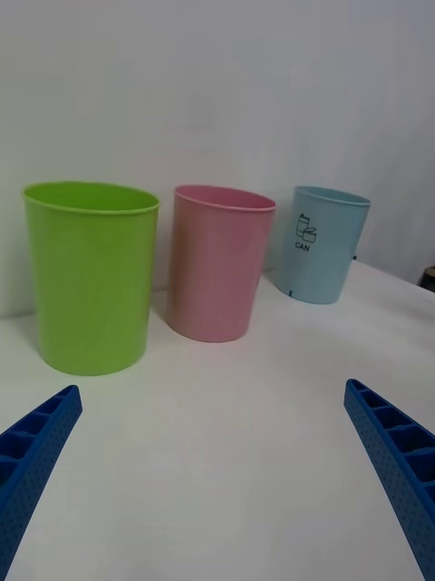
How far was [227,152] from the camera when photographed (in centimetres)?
64.8

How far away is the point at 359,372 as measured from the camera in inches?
19.96

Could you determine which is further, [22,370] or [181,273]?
[181,273]

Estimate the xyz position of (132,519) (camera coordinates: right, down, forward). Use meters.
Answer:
(-0.071, 0.192, 0.299)

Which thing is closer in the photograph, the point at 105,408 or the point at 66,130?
the point at 105,408

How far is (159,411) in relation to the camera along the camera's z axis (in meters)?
0.409

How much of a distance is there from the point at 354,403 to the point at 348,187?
2.849 ft

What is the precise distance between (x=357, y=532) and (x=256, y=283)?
0.320 m

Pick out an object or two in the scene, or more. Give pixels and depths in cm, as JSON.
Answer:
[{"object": "lime green bin", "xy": [89, 282], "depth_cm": 39.1}, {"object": "light blue bin", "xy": [317, 246], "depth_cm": 65.1}, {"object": "pink bin", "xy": [215, 269], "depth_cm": 48.2}]

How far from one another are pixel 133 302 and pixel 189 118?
33.2cm

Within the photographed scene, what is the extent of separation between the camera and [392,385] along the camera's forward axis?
0.487m

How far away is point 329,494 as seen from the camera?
0.338 meters

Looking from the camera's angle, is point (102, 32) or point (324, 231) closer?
point (102, 32)

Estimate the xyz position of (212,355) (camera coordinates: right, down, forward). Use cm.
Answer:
(-0.5, 9.1, 51.4)

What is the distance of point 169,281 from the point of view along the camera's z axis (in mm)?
545

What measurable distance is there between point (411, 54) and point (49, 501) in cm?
107.4

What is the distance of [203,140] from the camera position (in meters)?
0.605

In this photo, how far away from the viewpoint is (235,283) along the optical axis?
0.498 m
